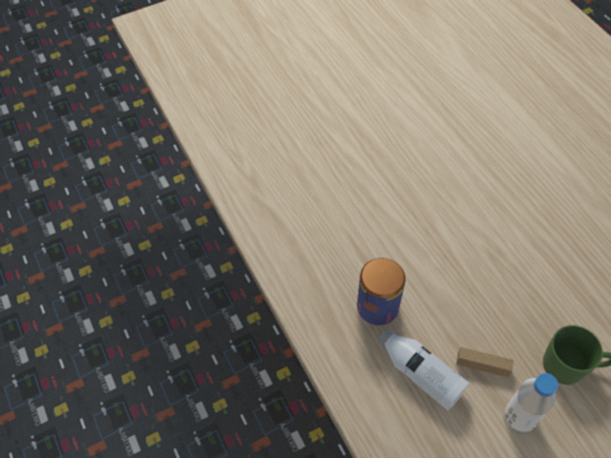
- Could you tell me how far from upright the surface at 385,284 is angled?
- About 90°.
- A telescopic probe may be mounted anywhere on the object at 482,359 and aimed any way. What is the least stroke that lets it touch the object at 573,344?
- About 2.0 inches.
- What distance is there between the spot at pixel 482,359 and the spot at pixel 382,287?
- About 8.0 inches.
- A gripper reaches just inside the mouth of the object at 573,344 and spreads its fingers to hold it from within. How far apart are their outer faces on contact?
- About 2.9 inches.
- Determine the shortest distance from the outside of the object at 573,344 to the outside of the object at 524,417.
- About 2.4 inches.
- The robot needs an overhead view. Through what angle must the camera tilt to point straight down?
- About 33°.
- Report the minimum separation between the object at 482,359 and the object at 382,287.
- About 4.6 inches.
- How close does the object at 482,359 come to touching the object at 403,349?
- About 1.0 inches.
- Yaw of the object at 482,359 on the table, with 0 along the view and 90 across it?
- About 73°.
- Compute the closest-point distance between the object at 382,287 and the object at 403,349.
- About 0.8 inches.
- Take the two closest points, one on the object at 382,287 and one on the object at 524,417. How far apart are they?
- About 8.9 inches.
